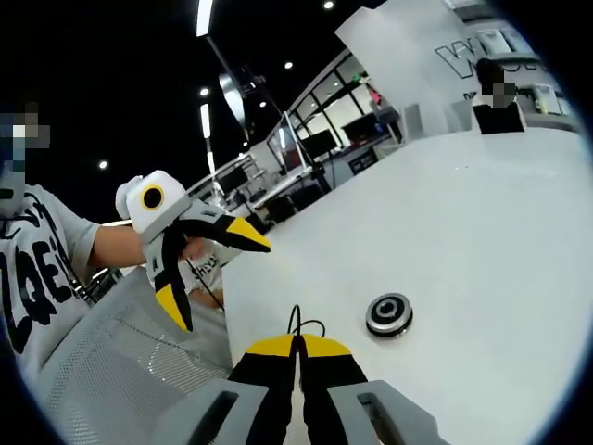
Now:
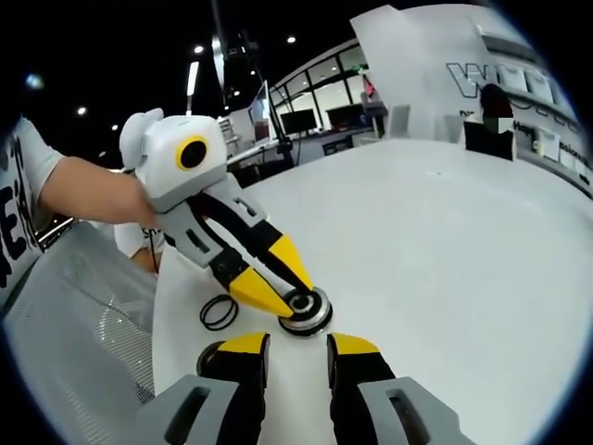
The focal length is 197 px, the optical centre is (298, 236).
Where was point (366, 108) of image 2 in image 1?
[379, 116]
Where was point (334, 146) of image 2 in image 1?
[360, 162]
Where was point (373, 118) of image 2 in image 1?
[388, 124]
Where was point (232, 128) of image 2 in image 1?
[255, 162]
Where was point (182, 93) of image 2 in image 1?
[199, 136]
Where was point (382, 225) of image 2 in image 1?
[429, 229]
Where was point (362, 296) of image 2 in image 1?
[428, 292]
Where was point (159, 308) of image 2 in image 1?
[234, 340]
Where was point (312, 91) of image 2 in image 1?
[322, 111]
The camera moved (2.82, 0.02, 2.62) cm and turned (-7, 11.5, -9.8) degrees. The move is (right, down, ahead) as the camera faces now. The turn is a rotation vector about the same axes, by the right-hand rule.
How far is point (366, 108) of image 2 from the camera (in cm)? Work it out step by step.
Same point in image 1: (379, 116)
Lens distortion: too large to triangulate
Depth by eye ≈ 185.6 cm
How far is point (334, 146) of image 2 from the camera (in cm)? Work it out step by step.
Same point in image 1: (360, 162)
Lens distortion: too large to triangulate
Depth by eye ≈ 190.3 cm
